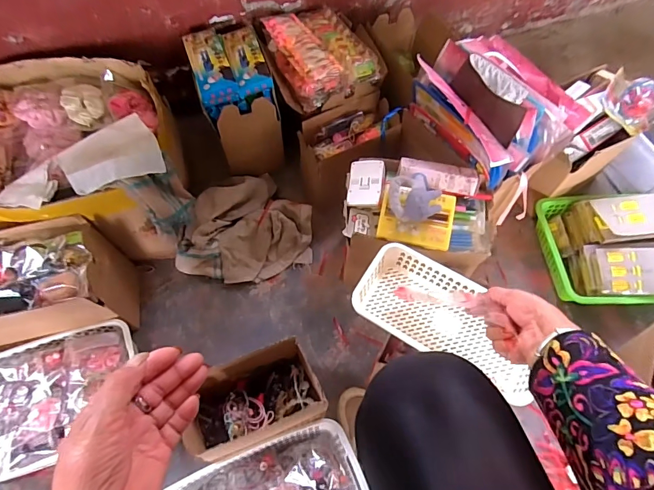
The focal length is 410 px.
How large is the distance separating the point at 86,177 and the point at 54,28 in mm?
388

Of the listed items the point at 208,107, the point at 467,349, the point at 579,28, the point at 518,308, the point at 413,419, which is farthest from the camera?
the point at 579,28

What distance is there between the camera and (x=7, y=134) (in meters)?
0.704

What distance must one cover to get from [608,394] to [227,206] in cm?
69.8

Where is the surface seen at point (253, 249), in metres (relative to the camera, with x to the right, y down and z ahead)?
(-0.152, 0.010, 0.836)

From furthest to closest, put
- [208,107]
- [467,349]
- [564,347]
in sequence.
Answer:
[208,107] → [467,349] → [564,347]

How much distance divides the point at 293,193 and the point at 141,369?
2.412ft

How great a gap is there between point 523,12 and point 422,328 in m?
1.142

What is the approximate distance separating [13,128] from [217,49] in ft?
1.291

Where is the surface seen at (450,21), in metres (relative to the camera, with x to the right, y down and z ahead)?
(0.350, -0.634, 1.170)

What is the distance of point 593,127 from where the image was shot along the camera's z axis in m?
0.800

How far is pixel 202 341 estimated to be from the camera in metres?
0.784

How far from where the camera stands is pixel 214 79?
772 mm

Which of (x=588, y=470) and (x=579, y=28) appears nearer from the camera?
(x=588, y=470)

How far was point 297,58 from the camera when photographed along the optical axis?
827 mm

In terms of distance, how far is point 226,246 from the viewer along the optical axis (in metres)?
0.831

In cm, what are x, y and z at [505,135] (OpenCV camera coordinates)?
(27.5, -16.9, 64.0)

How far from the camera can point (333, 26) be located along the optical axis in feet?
2.924

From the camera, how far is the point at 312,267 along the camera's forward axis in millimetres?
876

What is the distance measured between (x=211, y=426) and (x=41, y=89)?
68.3cm

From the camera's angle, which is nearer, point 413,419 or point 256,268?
point 413,419

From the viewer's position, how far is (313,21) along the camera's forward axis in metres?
0.899

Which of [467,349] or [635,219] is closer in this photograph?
[467,349]
